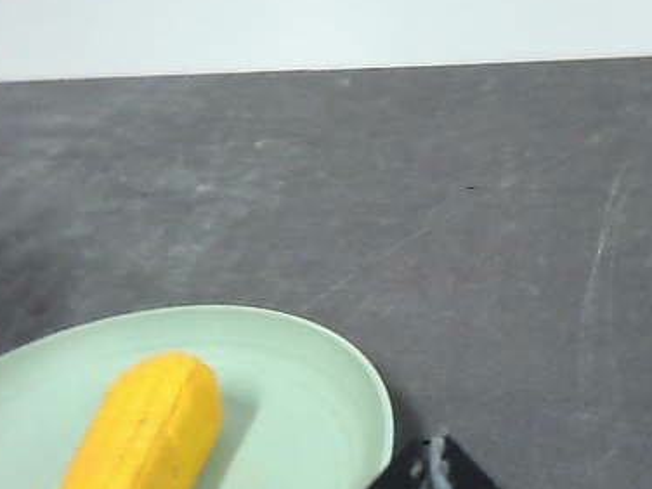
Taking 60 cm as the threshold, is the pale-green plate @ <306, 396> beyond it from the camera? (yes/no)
No

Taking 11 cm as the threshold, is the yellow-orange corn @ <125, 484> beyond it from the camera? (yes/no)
Yes

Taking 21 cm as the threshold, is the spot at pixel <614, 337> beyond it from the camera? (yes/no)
Yes

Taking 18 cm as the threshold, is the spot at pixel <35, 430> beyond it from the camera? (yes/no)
Yes

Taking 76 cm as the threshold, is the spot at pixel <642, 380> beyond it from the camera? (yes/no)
No

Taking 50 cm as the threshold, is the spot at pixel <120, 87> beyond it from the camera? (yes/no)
Yes

